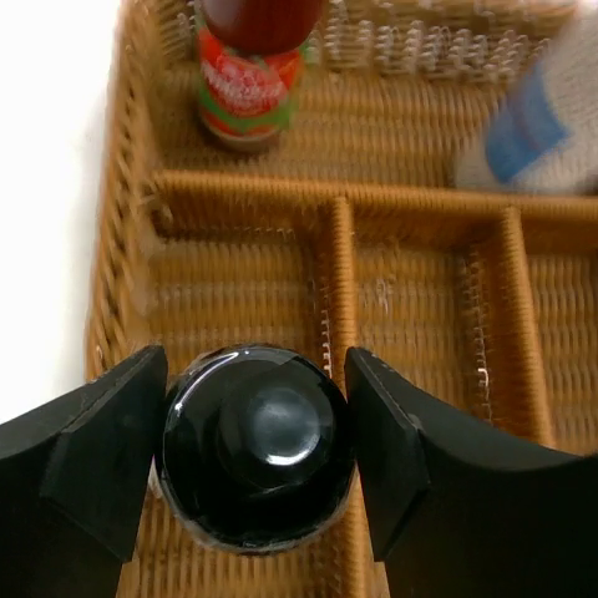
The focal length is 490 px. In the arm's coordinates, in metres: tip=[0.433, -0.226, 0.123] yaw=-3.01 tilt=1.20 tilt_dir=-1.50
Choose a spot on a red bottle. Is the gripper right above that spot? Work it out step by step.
Red bottle: pixel (252, 40)
Going straight down, the gripper lands at: (254, 360)
Offset right in the picture ≈ -0.002 m
Offset up in the picture ≈ 0.130 m
Picture right, in the arm's axes = (cos(yaw), sin(yaw)) = (cos(-3.01), sin(-3.01)) = (-0.991, -0.131)
Picture up, in the arm's axes = (-sin(yaw), cos(yaw)) = (0.131, -0.991)
Move = offset right × picture right + offset up × picture up = -0.002 × (-0.991, -0.131) + 0.130 × (0.131, -0.991) = (0.019, -0.129) m
New position = tip + move = (0.433, -0.226) + (0.019, -0.129) = (0.452, -0.355) m
Length of the move = √(0.019² + (-0.129)²) = 0.130 m
Lined up (within 0.02 m)? 0.130 ≥ 0.02, so no
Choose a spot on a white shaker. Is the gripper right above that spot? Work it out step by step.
White shaker: pixel (587, 109)
Going straight down, the gripper lands at: (254, 360)
Offset right in the picture ≈ 0.129 m
Offset up in the picture ≈ 0.102 m
Picture right, in the arm's axes = (cos(yaw), sin(yaw)) = (cos(-3.01), sin(-3.01)) = (-0.991, -0.131)
Picture up, in the arm's axes = (-sin(yaw), cos(yaw)) = (0.131, -0.991)
Move = offset right × picture right + offset up × picture up = 0.129 × (-0.991, -0.131) + 0.102 × (0.131, -0.991) = (-0.114, -0.118) m
New position = tip + move = (0.433, -0.226) + (-0.114, -0.118) = (0.319, -0.344) m
Length of the move = √((-0.114)² + (-0.118)²) = 0.164 m
Lined up (within 0.02 m)? 0.164 ≥ 0.02, so no
